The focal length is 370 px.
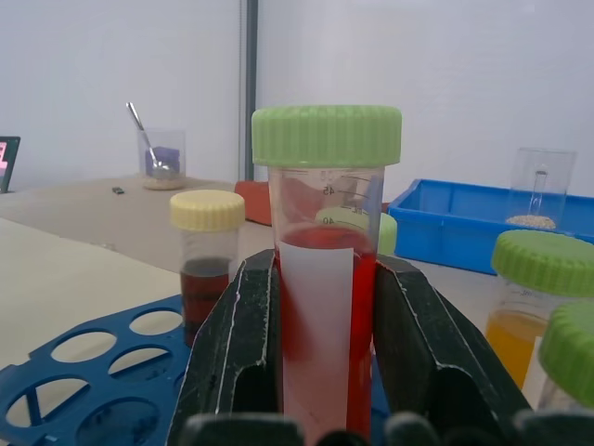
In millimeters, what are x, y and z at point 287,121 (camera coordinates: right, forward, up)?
(-1, 72, 20)

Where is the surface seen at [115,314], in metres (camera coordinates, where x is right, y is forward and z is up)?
(-0.096, 0.197, -0.050)

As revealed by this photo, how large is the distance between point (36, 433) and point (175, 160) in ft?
2.060

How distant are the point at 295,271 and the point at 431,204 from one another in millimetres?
555

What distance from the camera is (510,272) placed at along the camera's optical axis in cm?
14.2

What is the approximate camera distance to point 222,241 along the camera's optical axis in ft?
0.550

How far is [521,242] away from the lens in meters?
0.143

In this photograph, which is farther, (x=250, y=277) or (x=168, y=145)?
(x=168, y=145)

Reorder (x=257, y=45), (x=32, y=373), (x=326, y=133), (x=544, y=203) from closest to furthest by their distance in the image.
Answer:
(x=326, y=133)
(x=32, y=373)
(x=544, y=203)
(x=257, y=45)

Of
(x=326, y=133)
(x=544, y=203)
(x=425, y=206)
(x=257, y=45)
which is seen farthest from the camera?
(x=257, y=45)

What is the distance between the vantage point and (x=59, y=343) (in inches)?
6.58

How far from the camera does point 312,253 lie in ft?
0.256

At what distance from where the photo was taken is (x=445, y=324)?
64mm

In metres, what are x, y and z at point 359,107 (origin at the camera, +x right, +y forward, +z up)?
(0.013, 0.071, 0.022)

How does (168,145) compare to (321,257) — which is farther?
(168,145)

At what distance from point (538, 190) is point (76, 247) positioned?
0.548m

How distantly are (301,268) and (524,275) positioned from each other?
0.339ft

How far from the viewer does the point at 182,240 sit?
0.167 metres

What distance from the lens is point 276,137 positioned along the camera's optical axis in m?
0.074

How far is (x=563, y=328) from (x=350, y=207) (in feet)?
0.218

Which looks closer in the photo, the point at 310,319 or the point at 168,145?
the point at 310,319

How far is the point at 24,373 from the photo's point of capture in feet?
0.481

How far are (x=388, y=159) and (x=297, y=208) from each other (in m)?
0.021
